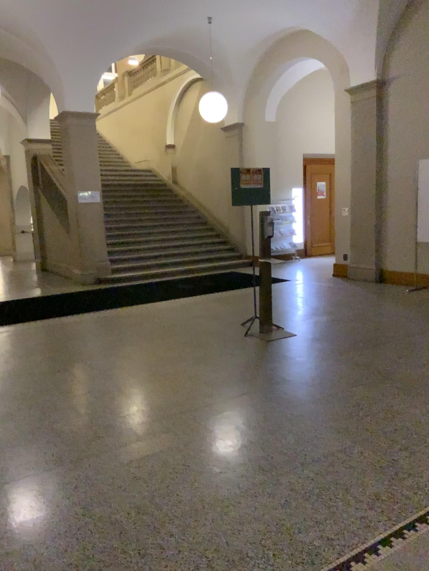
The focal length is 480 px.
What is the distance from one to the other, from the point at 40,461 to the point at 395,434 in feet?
6.77

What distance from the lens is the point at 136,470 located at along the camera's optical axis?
2.56m

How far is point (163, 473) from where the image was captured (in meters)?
2.53

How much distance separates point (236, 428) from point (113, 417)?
2.82 feet

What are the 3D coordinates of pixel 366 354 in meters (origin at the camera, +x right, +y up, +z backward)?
(1.38, -0.68, -4.33)

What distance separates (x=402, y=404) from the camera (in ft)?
10.6

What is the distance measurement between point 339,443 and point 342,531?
76 centimetres

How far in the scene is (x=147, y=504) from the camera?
2268 millimetres

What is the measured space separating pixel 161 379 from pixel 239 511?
1872 mm

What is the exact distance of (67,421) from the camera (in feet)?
10.6

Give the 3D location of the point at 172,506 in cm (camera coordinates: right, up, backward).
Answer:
(-19, -107, -224)

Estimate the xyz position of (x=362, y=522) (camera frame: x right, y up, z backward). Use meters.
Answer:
(0.64, -1.05, -2.08)

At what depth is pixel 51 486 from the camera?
246 centimetres

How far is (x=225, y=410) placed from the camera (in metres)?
3.29

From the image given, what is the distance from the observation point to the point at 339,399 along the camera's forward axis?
3383mm

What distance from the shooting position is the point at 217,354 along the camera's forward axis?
14.9 feet
